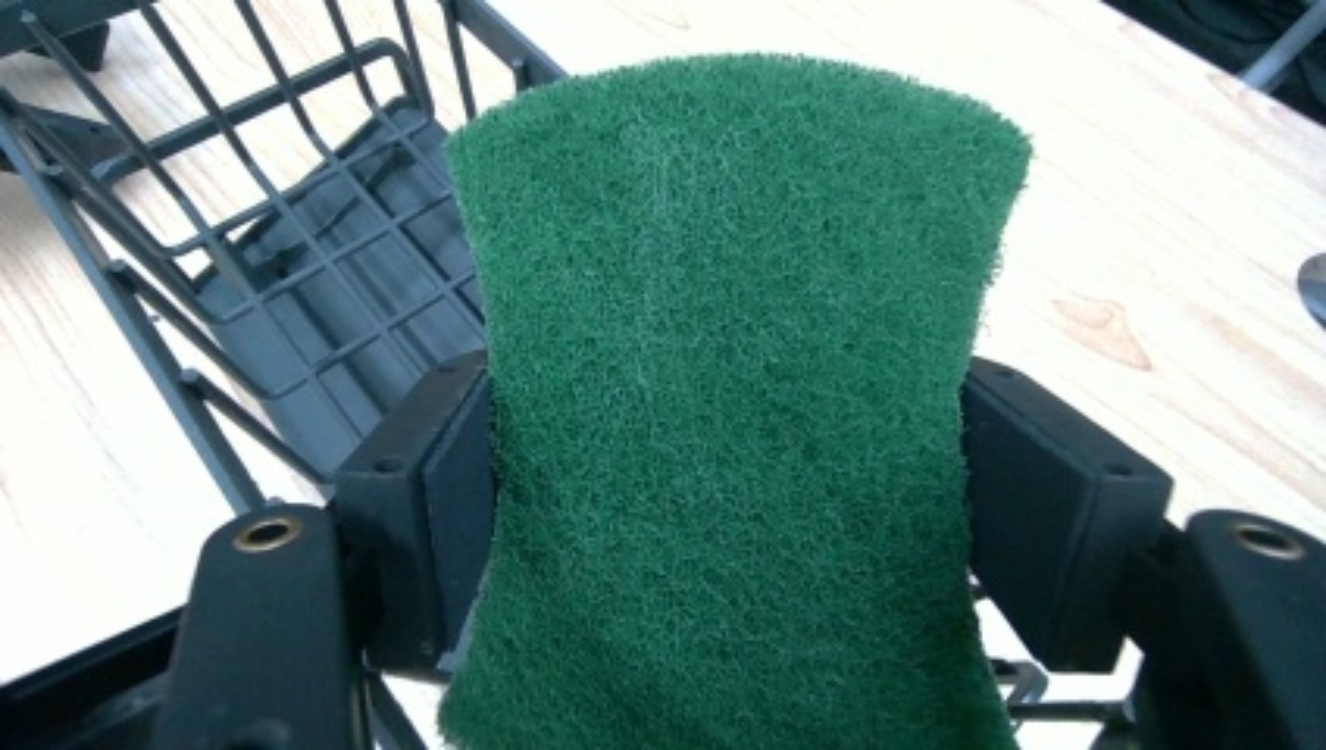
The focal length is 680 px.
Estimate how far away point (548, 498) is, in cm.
8.4
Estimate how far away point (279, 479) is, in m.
0.20
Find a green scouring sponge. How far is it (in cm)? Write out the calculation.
Location: (733, 210)
Opposite edges: (494, 399), (957, 406)
Size in the image = √((957 − 494)² + (406 − 399)²) = 463 px
Physical size ≈ 5.8 cm
Distance from the camera = focal length × physical size / size in the image = 680 × 5.8 / 463 = 8.5 cm
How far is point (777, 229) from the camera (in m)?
0.08
